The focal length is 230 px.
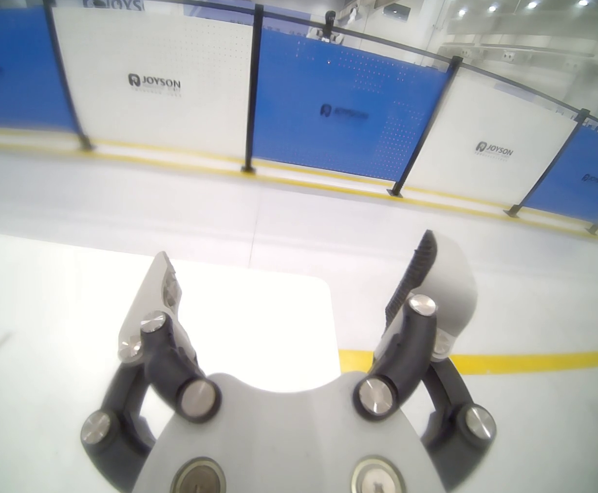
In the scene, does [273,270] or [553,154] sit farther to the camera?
[553,154]

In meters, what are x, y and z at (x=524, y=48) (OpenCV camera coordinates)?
(1.906, -1.660, 1.711)

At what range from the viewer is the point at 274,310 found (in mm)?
431

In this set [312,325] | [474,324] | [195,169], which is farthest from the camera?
[195,169]

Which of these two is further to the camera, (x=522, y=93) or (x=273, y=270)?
(x=522, y=93)

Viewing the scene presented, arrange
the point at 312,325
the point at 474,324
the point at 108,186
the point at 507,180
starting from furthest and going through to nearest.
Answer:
the point at 507,180, the point at 108,186, the point at 474,324, the point at 312,325

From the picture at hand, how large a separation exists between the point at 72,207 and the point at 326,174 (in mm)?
1920

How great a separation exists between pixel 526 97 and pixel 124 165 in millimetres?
3350

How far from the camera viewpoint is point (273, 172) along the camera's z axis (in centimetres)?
208.2

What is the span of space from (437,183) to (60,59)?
10.955 ft

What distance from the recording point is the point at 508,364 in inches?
45.60

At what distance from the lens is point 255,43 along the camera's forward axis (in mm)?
1518

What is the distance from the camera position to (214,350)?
36.2cm

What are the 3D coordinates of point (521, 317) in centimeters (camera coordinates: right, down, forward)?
(138.6, 44.1, 139.7)

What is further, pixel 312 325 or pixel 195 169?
pixel 195 169

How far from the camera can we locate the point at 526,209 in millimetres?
2508

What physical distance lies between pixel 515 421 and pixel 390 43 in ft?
7.61

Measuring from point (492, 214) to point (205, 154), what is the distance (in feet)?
9.30

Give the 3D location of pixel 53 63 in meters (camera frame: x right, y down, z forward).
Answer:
(-1.835, -1.360, 1.494)

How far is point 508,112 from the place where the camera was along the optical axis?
72.54 inches

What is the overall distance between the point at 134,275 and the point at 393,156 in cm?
220.9

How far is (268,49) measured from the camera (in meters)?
1.55

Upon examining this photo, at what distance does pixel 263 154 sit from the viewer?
6.710ft
